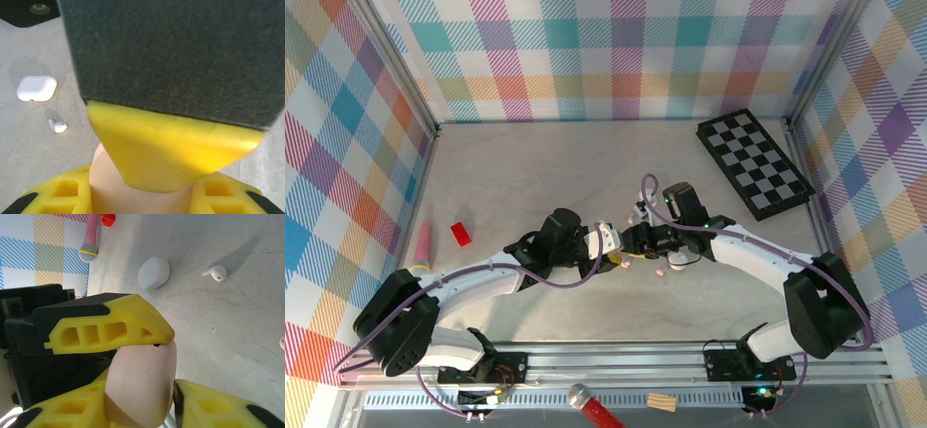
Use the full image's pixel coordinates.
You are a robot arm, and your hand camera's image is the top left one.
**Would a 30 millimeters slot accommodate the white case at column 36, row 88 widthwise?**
no

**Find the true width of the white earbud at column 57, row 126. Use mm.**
15 millimeters

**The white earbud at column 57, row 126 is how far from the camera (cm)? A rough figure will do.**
24 centimeters

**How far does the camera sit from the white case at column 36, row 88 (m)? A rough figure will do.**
0.26 meters

